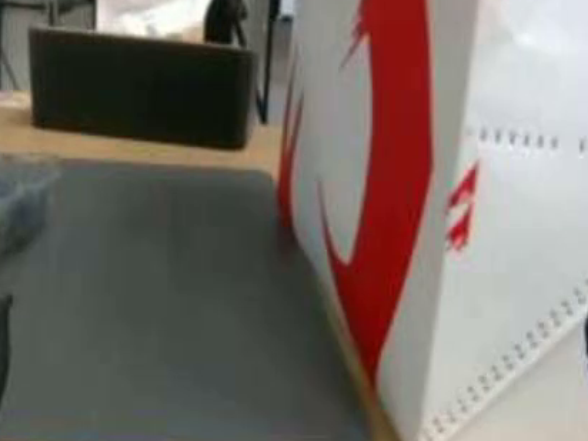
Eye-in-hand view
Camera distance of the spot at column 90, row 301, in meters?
Maybe 0.348 meters.
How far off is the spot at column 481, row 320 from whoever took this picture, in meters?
Somewhere near 0.231 meters.
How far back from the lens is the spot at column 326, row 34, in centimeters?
Roughly 33.2 centimeters from the viewpoint.
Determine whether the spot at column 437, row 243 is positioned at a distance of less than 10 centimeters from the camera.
No.
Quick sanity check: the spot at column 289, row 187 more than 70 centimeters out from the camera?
No.
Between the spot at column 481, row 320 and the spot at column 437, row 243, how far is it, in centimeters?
Roughly 2.4 centimeters.
